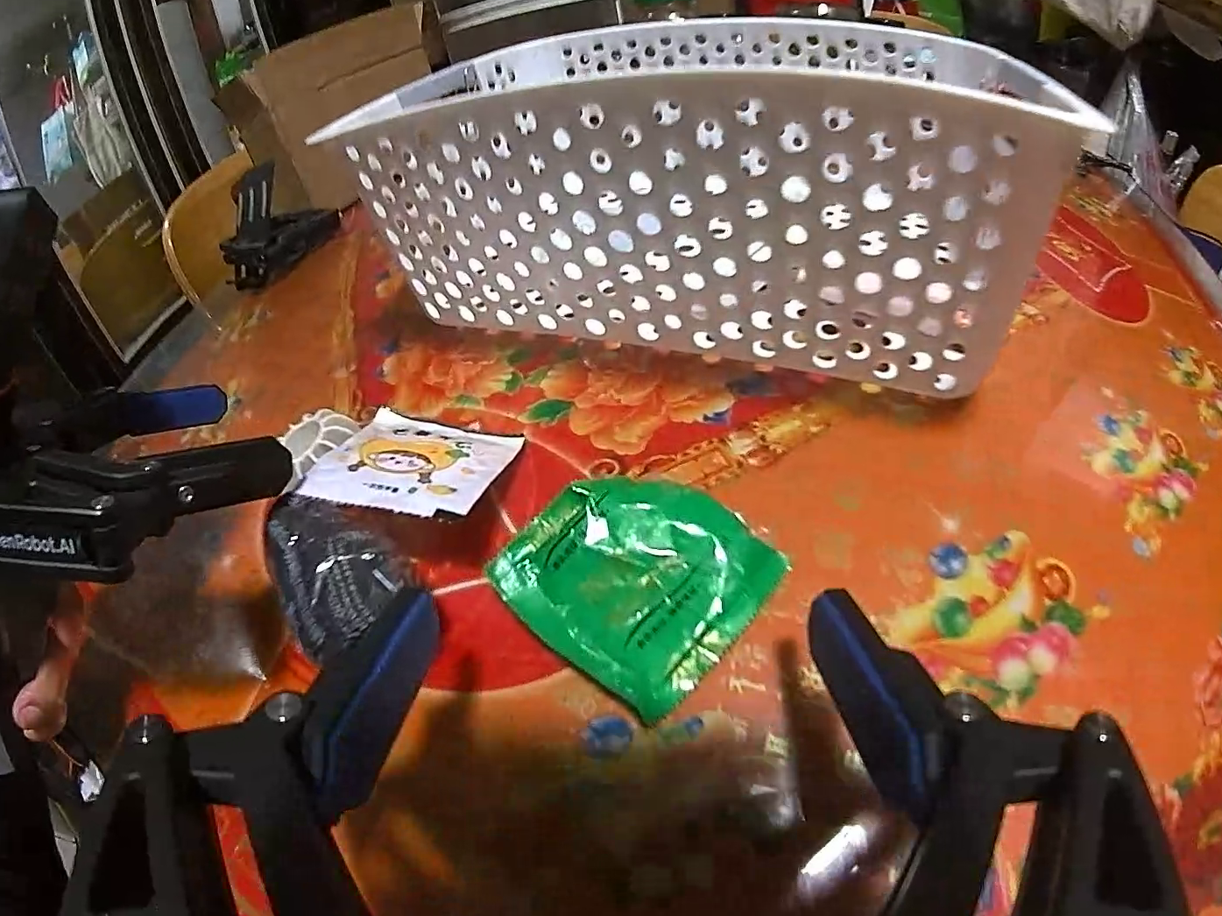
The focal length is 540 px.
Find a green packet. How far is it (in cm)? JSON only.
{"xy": [643, 590], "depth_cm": 14.7}
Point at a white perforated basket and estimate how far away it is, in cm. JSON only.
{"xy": [716, 230], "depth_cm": 15.5}
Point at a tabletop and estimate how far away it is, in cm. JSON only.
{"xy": [1022, 476], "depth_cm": 15.9}
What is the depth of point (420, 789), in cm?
12.7
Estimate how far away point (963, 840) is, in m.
0.043
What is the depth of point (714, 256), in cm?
16.3
